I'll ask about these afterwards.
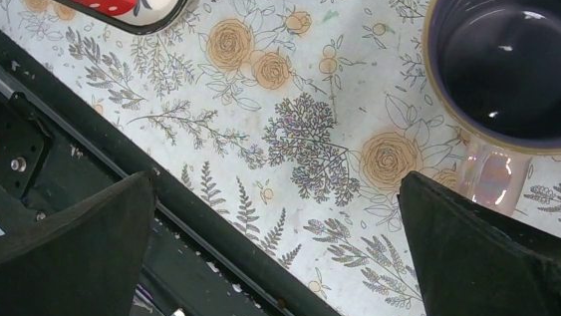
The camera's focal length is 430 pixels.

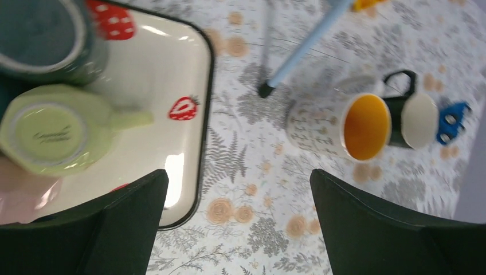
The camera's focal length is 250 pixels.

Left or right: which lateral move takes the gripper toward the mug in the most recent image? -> left
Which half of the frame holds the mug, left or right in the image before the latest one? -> right
